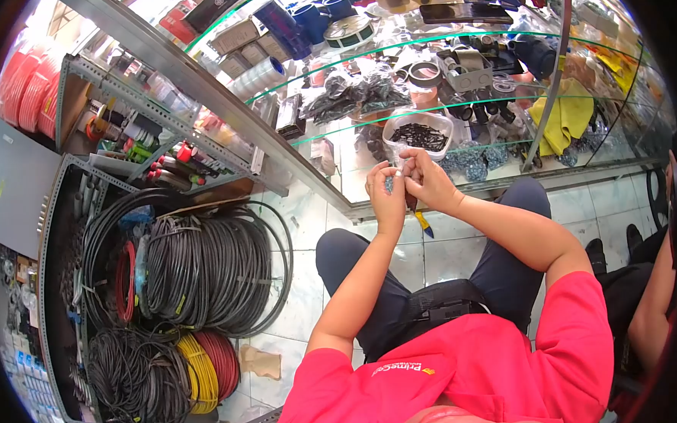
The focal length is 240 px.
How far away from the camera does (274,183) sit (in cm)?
120.3

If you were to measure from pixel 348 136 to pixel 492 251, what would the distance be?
720 millimetres

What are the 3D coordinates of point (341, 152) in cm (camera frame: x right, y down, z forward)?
(1.1, -24.2, 94.1)

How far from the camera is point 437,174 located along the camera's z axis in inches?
14.21

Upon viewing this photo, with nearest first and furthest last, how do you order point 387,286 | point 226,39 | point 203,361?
1. point 226,39
2. point 387,286
3. point 203,361

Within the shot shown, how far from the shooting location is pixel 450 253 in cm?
78.9

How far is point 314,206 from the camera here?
1.10 metres

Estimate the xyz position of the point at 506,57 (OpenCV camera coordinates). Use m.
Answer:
(0.455, -0.417, 0.405)

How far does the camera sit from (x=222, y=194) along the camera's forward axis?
1.27 meters

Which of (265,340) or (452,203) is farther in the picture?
(265,340)

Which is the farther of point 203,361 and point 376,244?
point 203,361

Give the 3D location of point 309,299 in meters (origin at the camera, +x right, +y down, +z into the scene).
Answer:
(-0.122, 0.378, 0.960)

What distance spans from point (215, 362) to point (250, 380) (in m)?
0.21

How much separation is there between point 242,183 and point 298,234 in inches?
19.21

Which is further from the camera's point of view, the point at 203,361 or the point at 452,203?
the point at 203,361

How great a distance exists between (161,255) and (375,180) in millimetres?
846

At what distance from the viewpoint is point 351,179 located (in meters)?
0.90

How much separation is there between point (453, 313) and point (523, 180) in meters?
0.28

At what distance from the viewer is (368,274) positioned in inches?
14.90

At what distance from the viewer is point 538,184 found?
317 mm

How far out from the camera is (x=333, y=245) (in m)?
0.48

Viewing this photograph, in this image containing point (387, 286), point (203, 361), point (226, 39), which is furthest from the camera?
point (203, 361)

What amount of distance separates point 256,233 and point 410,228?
777 millimetres
